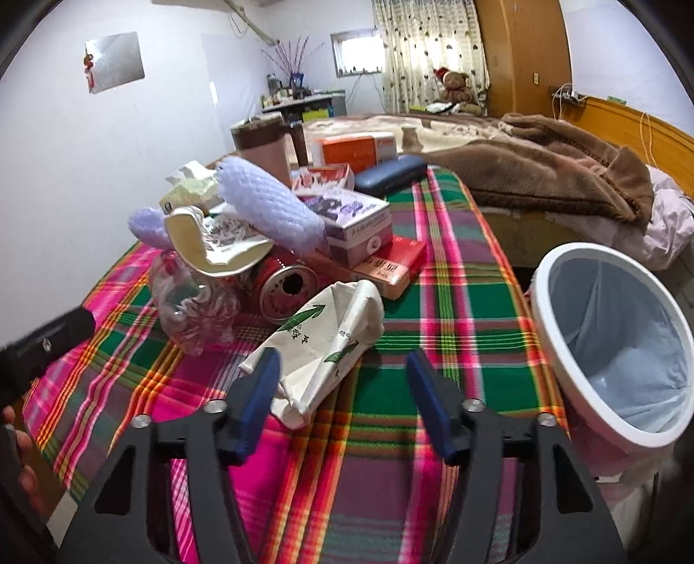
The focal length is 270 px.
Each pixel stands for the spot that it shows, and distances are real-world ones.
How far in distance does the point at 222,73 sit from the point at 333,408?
237.4cm

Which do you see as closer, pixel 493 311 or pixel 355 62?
pixel 493 311

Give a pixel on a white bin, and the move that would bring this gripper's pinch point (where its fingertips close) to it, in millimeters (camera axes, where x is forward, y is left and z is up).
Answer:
(560, 369), offset (-6, -142, -16)

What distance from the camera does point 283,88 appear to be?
2129mm

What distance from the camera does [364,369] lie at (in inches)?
6.16

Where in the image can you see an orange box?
(356, 152)

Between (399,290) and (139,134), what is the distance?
5.434 ft

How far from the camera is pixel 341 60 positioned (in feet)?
6.401

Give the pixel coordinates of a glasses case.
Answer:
[386, 174]

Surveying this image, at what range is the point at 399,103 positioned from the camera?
6.786 ft

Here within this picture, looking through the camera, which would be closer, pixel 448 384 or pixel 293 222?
pixel 448 384

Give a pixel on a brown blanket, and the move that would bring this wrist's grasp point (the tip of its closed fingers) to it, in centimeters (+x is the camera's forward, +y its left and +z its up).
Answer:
(542, 161), offset (35.5, -52.4, 36.4)

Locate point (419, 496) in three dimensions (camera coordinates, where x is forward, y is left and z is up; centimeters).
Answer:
(9.4, -3.8, -9.9)

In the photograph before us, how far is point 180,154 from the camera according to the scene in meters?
1.329

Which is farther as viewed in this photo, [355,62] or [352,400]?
[355,62]

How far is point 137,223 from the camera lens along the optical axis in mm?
161

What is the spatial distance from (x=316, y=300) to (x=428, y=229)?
0.157 meters

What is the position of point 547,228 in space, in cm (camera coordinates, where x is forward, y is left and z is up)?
(49.7, -50.8, 14.4)

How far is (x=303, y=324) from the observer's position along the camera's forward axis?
0.162m

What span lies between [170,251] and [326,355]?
0.497 ft

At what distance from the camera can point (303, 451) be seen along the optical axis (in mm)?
122

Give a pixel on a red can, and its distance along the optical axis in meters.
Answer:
(282, 286), 0.178 meters
